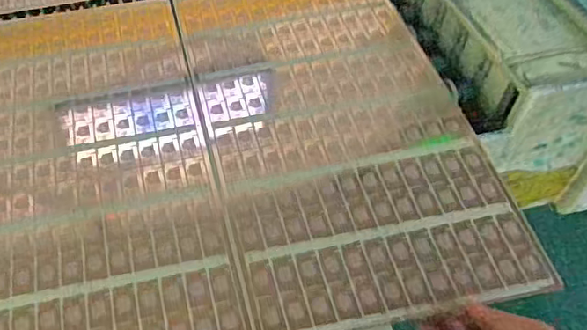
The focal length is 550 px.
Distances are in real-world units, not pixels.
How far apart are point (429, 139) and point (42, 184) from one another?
1.478 feet

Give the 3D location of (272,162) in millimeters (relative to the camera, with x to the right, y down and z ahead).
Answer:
(-26, -4, 641)

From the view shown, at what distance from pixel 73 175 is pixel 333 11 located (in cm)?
44.5

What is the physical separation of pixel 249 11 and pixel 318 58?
0.140 m

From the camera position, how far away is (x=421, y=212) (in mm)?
627

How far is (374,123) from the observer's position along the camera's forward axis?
0.684 meters

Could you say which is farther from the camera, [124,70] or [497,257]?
[124,70]

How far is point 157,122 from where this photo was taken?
65.5 cm

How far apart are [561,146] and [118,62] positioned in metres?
0.582

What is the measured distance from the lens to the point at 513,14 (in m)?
0.761

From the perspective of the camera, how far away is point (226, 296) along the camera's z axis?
54.7cm

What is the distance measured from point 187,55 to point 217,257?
0.984ft

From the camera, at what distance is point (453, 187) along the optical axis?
64.9 centimetres

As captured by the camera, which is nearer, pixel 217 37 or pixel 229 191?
pixel 229 191

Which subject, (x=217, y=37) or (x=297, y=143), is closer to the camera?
(x=297, y=143)

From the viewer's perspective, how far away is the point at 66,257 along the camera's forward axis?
1.789ft

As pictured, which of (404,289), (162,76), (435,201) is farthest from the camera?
(162,76)

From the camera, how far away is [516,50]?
2.347 ft

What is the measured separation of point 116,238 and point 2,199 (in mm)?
141

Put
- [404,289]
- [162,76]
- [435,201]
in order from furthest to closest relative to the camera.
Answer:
[162,76] → [435,201] → [404,289]

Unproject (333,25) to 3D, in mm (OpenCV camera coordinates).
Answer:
(55, -199, 793)

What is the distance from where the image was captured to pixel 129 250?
560mm

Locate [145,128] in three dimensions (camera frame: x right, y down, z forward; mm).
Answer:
(-179, -45, 649)
